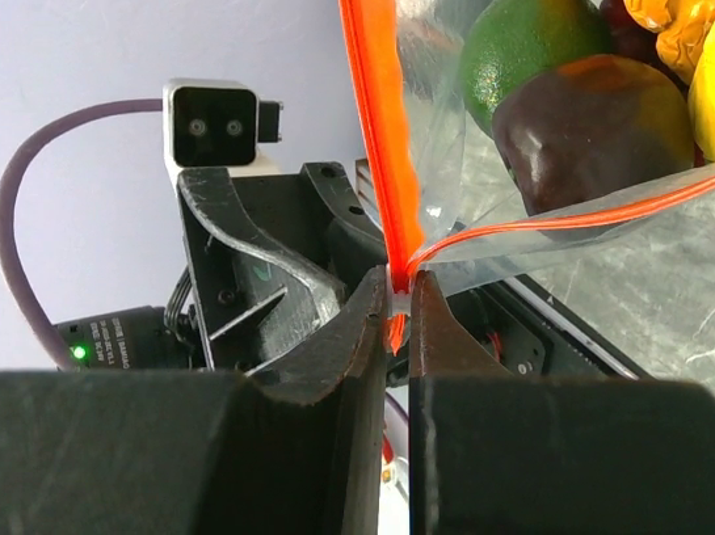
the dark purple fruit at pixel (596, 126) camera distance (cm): 18.4
